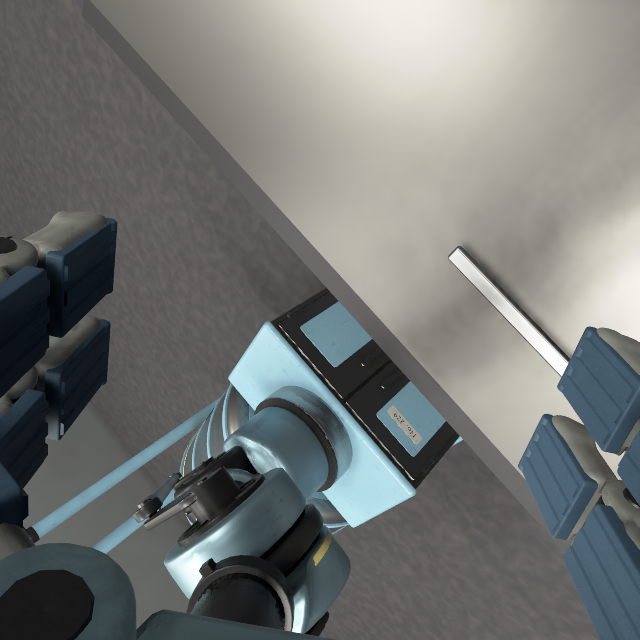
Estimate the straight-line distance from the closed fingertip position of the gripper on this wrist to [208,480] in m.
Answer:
0.31

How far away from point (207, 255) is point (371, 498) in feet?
4.29

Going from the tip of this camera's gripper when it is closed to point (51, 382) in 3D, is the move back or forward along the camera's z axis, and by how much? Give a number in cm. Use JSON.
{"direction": "back", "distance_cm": 2.6}

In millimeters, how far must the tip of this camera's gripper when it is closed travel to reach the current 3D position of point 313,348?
873

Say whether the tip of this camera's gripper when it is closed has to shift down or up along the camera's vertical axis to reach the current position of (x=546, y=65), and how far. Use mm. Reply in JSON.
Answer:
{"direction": "up", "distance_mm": 197}

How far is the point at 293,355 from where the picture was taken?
0.99 m

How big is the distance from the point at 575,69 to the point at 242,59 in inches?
13.50

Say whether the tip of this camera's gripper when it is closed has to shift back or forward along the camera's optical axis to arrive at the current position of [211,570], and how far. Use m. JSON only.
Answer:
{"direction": "forward", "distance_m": 0.194}

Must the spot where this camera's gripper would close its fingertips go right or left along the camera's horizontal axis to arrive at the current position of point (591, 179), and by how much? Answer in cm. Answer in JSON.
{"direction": "right", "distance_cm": 20.2}

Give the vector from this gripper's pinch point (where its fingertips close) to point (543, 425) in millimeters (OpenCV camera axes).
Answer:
(57, 20, 4)

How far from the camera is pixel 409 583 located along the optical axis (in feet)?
7.09

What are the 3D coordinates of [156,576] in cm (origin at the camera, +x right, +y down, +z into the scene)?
(-95.7, 150.1, 325.3)

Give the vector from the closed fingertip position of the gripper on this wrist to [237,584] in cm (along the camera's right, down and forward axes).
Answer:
(-5.3, 14.5, 17.5)

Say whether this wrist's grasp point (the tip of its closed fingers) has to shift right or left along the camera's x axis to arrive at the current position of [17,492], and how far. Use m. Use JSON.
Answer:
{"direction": "left", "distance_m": 0.036}

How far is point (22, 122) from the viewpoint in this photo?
256.0cm

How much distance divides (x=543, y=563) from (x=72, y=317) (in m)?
1.85

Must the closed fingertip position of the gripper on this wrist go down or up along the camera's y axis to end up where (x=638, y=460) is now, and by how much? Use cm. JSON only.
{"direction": "down", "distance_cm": 2.0}

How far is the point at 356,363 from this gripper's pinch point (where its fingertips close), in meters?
0.90

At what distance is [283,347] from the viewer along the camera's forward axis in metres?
1.00

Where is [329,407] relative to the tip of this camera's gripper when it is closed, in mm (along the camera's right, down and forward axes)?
(12, 145, 830)
